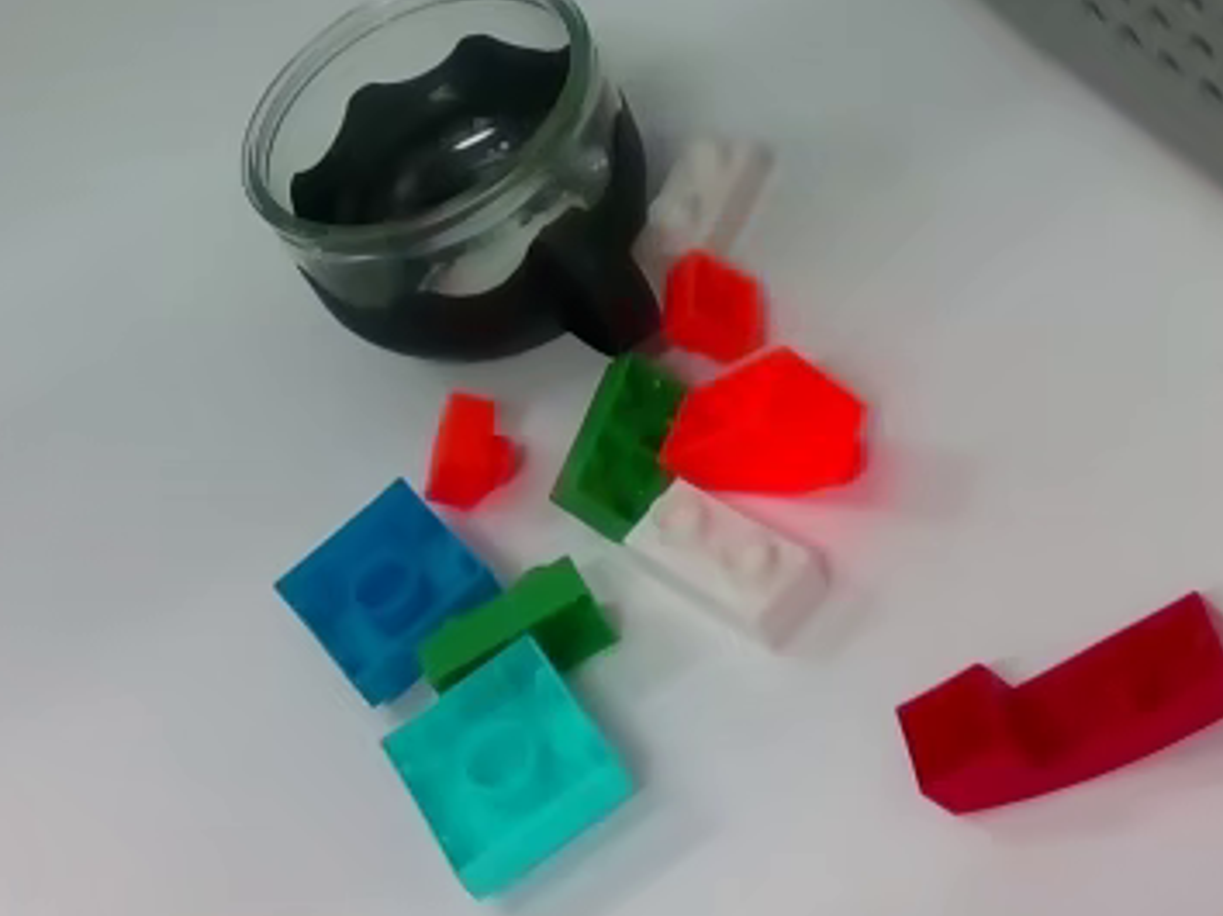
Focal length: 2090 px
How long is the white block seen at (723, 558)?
3.2 centimeters.
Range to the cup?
44.4 centimeters.
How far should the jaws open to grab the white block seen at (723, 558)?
1.7 centimeters.
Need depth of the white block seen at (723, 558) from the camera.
35.7 centimeters.
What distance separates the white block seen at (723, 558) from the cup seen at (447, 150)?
12.1 centimeters.
